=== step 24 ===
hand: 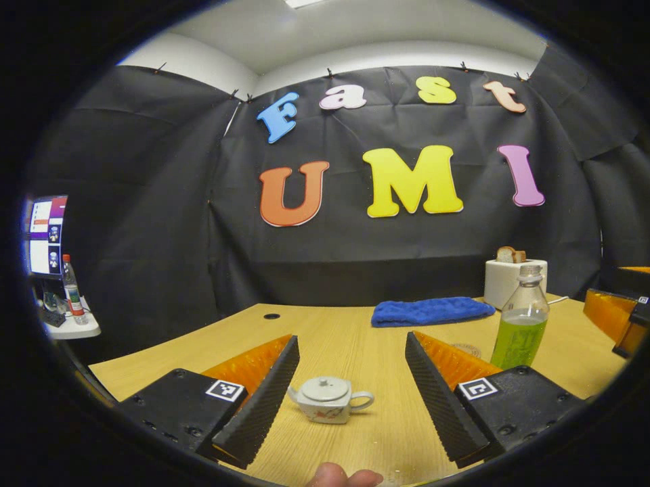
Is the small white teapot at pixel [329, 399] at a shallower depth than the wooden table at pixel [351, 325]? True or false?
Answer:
True
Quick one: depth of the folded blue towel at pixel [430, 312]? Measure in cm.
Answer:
About 48.8 centimetres
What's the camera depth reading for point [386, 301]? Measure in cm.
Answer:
About 60.2 centimetres
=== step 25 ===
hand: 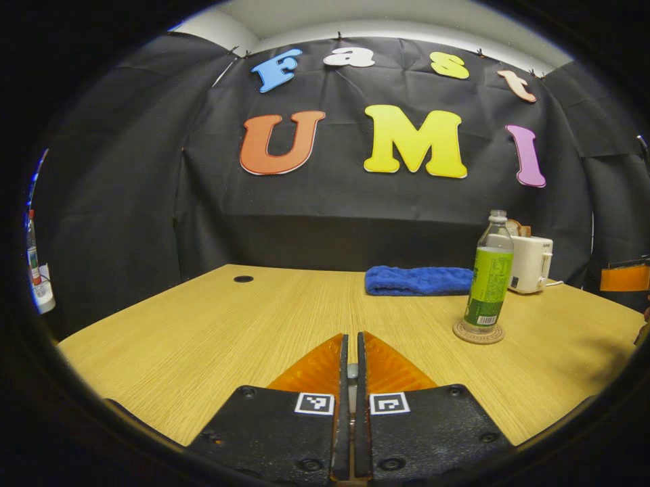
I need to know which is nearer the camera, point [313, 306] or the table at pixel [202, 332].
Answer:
The table at pixel [202, 332]
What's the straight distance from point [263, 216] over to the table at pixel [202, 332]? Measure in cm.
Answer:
About 45.9 centimetres
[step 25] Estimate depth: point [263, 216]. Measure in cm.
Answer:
About 64.8 centimetres
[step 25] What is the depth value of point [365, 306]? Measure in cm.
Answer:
About 38.2 centimetres
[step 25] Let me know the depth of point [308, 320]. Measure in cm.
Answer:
About 32.8 centimetres
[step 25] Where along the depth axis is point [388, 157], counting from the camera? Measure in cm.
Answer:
About 58.3 centimetres
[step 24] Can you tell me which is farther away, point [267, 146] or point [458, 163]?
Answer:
Point [267, 146]
